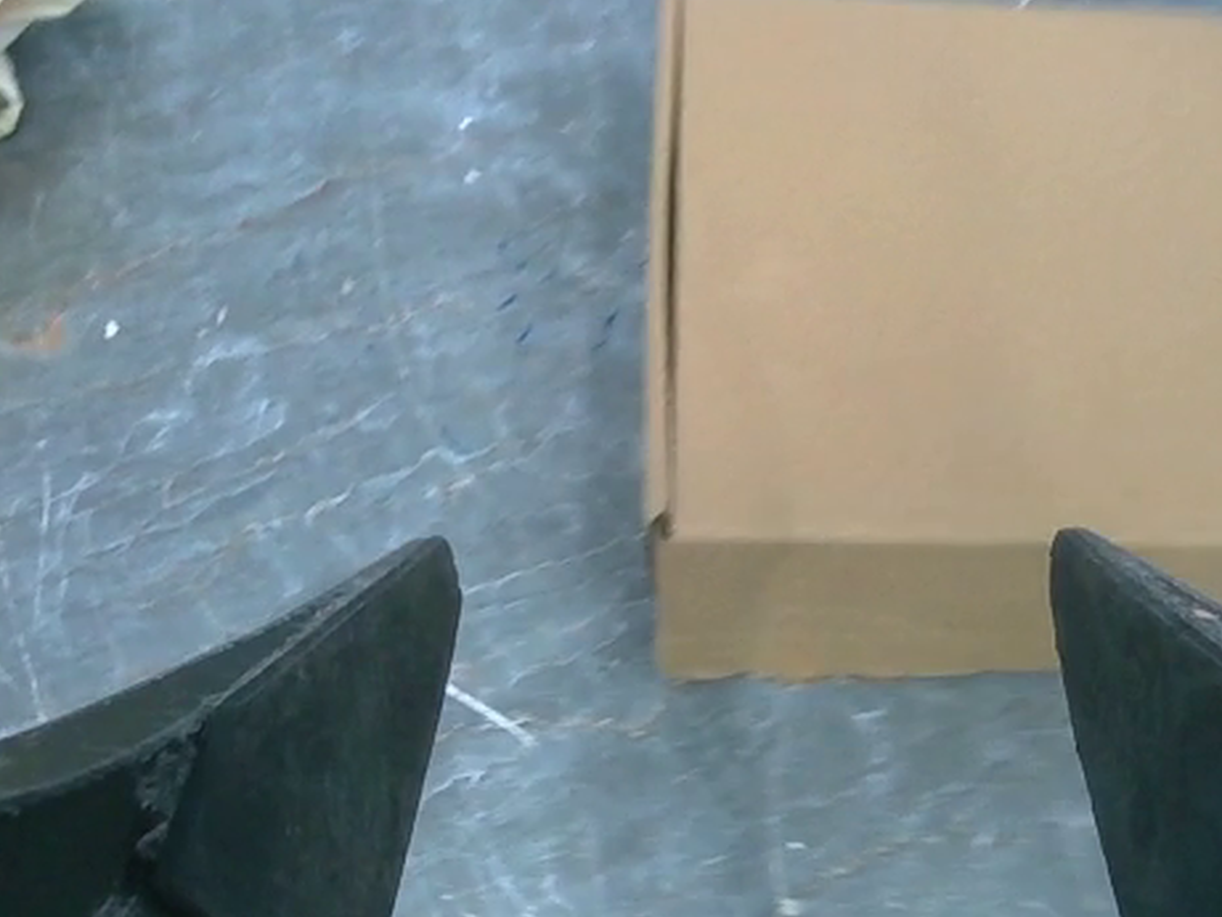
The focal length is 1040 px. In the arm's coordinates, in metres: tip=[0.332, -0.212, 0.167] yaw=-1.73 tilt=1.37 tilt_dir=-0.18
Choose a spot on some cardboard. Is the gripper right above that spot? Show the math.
Cardboard: pixel (1202, 290)
Going straight down, the gripper lands at: (690, 757)
Error right in the image ≈ 0.135 m
Error up in the image ≈ 0.112 m
Image right, in the arm's axes = (cos(yaw), sin(yaw)) = (cos(-1.73), sin(-1.73)) = (-0.159, -0.987)
Image up, in the arm's axes = (-sin(yaw), cos(yaw)) = (0.987, -0.159)
Move = error right * image right + error up * image up = 0.135 * (-0.159, -0.987) + 0.112 * (0.987, -0.159) = (0.089, -0.151) m
Goal = tip + move = (0.332, -0.212) + (0.089, -0.151) = (0.421, -0.363) m
Distance to move = sqrt(0.089^2 + (-0.151)^2) = 0.175 m
Lined up (within 0.02 m)? 0.175 >= 0.02, so no
